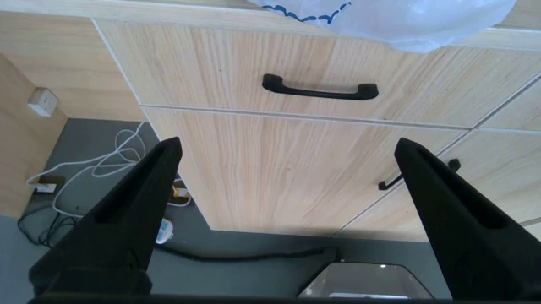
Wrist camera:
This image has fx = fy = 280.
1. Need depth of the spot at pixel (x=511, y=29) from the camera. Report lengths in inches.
8.8
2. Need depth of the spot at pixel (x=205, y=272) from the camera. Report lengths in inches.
34.6
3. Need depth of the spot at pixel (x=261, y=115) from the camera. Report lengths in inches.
13.6
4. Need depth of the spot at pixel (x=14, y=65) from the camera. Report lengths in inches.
33.3
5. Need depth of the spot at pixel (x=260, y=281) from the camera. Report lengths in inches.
34.5
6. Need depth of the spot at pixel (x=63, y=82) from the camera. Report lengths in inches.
35.3
